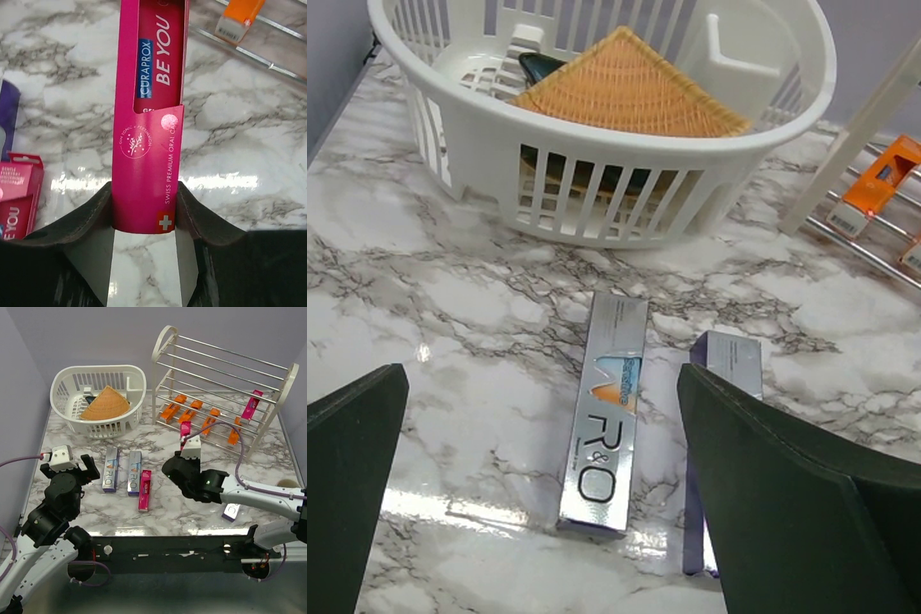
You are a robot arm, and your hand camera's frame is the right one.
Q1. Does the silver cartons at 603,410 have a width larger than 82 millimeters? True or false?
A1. false

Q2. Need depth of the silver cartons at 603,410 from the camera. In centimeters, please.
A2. 37.2 centimeters

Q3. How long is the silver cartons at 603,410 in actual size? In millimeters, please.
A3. 182 millimeters

